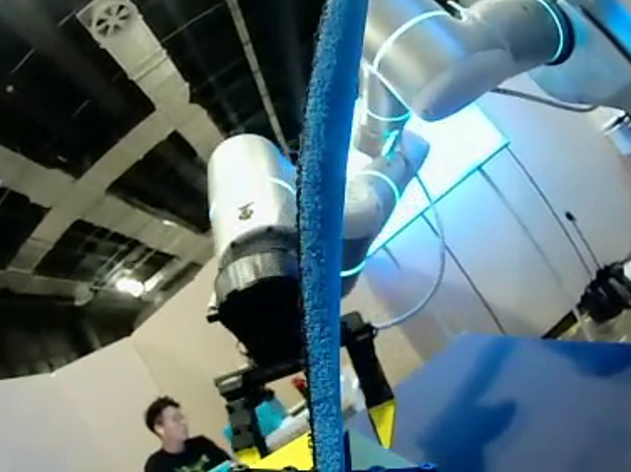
(1) Which of pixel column 536, row 323 or pixel column 133, row 148 is the shorter distance from the camera?
Solution: pixel column 536, row 323
(2) How far away does pixel column 173, row 99 sit from the point where this was shot? No need to be exact.
Solution: 385 cm
(3) What's the distance from my viewpoint to pixel column 536, row 414? No need to be exact.
Solution: 35 cm
